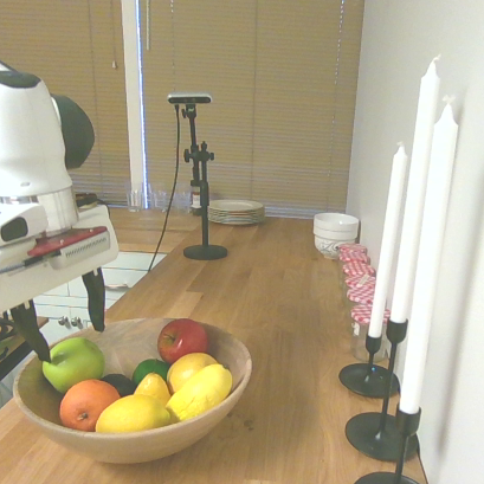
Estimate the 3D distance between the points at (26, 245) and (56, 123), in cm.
14.5
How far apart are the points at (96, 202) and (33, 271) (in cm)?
13.7
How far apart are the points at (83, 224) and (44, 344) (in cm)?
16.4
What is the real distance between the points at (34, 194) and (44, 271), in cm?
10.0
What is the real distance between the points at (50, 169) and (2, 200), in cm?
6.3
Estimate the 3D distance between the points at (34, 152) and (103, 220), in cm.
14.4
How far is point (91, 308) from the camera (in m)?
0.663
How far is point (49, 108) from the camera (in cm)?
52.4
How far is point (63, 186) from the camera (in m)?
0.563
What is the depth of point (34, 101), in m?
0.506
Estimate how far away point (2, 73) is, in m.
0.500
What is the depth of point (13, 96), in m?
0.492
